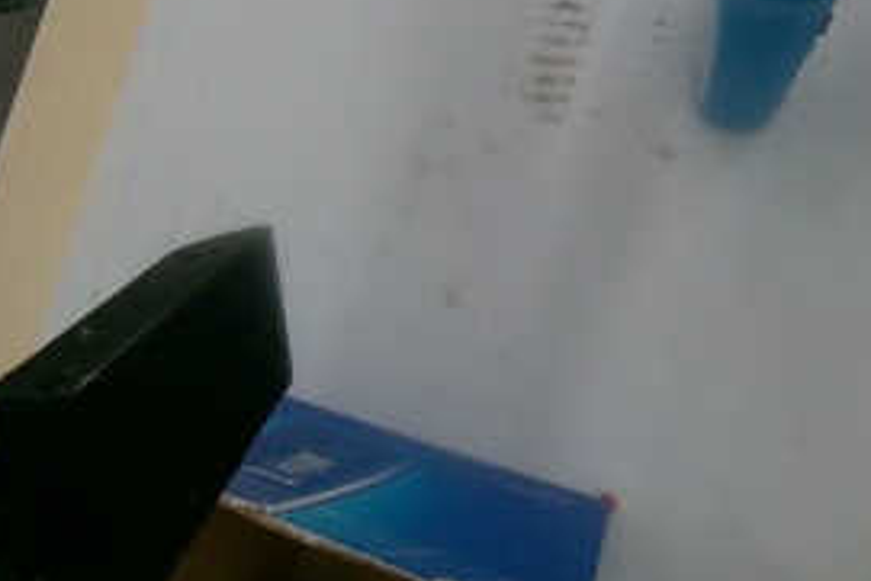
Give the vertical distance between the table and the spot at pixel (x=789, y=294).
0.0 in
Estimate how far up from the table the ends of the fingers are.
10.5 in
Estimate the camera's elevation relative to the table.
15.0 in
